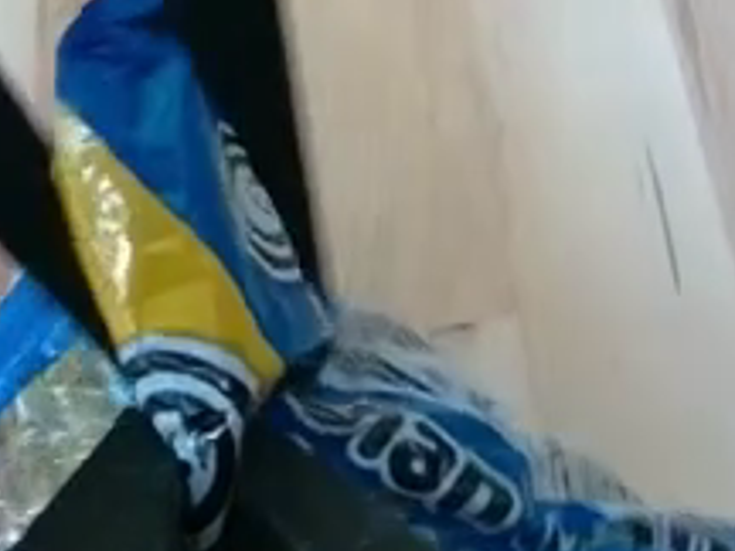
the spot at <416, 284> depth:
11.3 inches
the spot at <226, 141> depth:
4.4 inches
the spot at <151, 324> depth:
3.9 inches
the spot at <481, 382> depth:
10.6 inches
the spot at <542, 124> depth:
11.6 inches
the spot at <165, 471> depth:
3.5 inches
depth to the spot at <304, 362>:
4.3 inches
